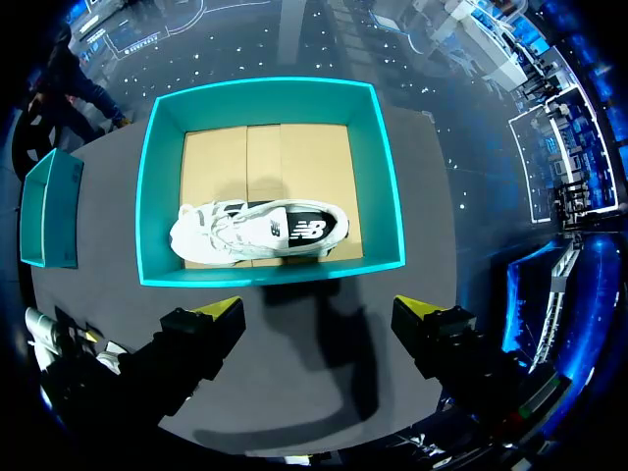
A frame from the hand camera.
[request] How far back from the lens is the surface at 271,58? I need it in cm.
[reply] about 46.4 centimeters
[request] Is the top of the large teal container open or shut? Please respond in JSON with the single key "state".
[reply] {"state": "open"}
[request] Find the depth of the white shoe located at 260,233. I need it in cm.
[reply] about 27.1 centimeters
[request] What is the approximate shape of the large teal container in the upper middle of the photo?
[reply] Roughly rectangular
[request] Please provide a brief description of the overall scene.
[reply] A teal bin with a cardboard-coloured base rests on a grey surface and holds a white shoe with black New Balance markings. Two dark gripper parts with yellow tips extend in from the lower left and lower right, and a smaller teal bin sits at the left. The background is dark with blue lighting, and part of a person is visible at the upper left.
